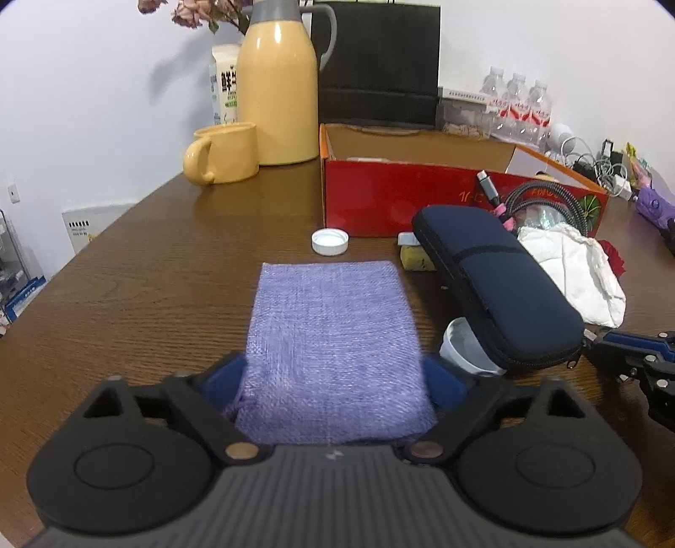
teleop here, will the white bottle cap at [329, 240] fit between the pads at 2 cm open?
No.
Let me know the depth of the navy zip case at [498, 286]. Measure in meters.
0.147
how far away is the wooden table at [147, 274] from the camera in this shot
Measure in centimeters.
23.5
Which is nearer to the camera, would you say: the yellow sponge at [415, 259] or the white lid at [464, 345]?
white lid
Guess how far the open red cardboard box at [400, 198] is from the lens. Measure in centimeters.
25.4
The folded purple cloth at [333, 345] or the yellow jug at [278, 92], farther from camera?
yellow jug
